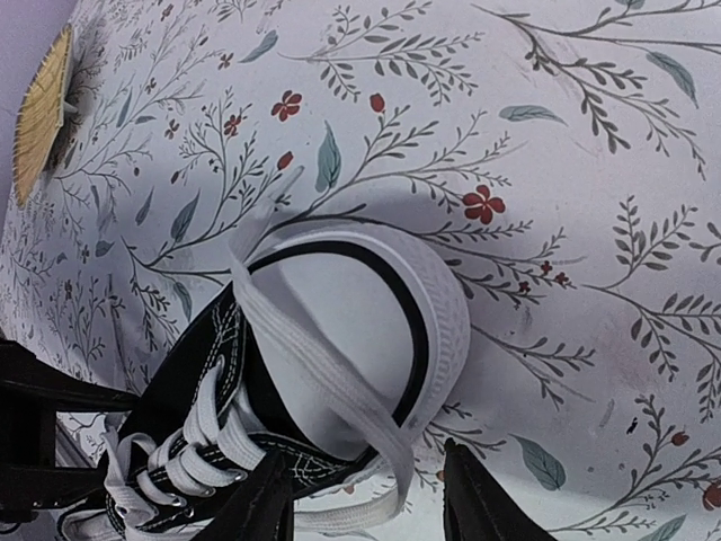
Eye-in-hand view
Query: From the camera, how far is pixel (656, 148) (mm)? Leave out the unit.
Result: 102
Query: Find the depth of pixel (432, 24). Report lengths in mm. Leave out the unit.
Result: 141
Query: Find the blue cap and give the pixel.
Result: Blue cap not found
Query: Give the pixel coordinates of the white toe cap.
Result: (445, 327)
